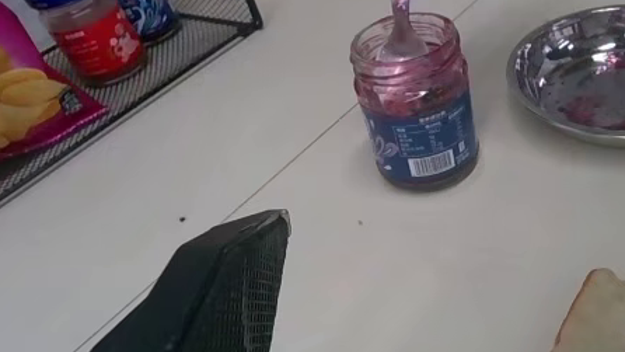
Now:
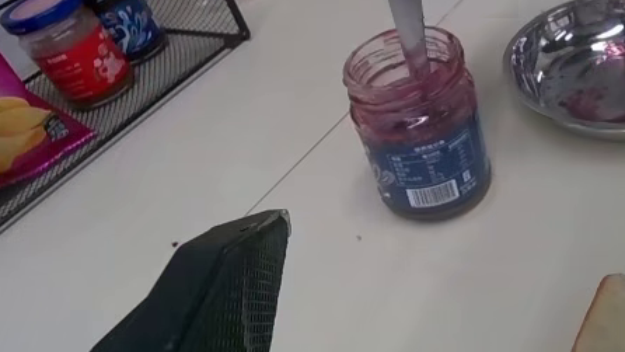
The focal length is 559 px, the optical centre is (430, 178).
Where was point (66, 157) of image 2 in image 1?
[78, 131]
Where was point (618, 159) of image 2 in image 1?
[611, 163]
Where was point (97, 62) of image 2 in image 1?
[113, 41]
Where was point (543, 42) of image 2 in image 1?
[546, 50]
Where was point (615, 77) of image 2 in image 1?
[614, 88]
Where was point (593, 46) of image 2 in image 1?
[594, 57]
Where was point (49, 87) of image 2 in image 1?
[64, 62]
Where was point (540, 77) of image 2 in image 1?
[541, 83]
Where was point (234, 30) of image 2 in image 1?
[248, 18]
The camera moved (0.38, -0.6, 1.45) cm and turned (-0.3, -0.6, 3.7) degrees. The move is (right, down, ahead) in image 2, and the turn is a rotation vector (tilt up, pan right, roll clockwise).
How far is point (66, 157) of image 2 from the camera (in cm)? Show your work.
Same point in image 1: (78, 131)
Lens distortion: too large to triangulate
Depth by eye ≈ 40.7 cm
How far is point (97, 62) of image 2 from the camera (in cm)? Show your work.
Same point in image 1: (113, 41)
Lens distortion: small
With the camera's turn undone = (113, 41) rotated by (0.3, 0.6, -3.7) degrees = (112, 59)
Disparity in x = 112 − 97 = 15 px
Pixels from centre = 112 − 430 = -318 px
Depth = (focal length × move right − pixels from centre × move ahead) / disparity = (559 × 0.38 − (-318) × 1.45) / 15 = (212.42 − (-461.1)) / 15 = 673.52 / 15 = 44.9 cm
